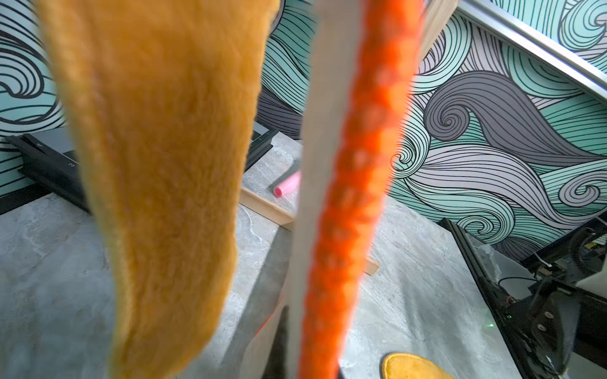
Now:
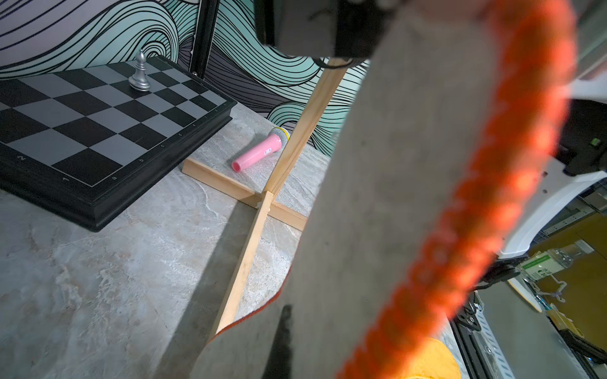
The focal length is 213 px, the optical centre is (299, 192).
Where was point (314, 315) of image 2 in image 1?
moved
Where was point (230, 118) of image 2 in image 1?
[271, 146]
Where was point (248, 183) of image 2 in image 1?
[288, 209]
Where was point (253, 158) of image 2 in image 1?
[293, 183]
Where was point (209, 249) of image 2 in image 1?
[253, 275]
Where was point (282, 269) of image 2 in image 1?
hidden
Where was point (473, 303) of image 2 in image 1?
[553, 361]
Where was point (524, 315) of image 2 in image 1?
out of view
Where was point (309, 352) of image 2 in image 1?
moved
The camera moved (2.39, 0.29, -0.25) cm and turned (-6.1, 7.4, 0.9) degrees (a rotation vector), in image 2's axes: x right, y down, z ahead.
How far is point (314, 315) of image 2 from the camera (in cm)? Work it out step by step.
Same point in image 1: it moved, so can't triangulate
Depth by eye ≈ 6.6 cm
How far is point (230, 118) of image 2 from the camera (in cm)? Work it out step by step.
Same point in image 1: (271, 146)
Lens distortion: small
With the camera's turn undone = (271, 146) rotated by (6.1, -7.4, -0.9) degrees = (240, 121)
Disparity in x = 240 - 230 = 10 px
Pixels from centre = 240 - 299 = -59 px
Depth = (focal length * move right - pixels from centre * move ahead) / disparity = (213 * 2.39 - (-59) * (-0.25)) / 10 = (509.07 - 14.75) / 10 = 494.32 / 10 = 49.4 cm
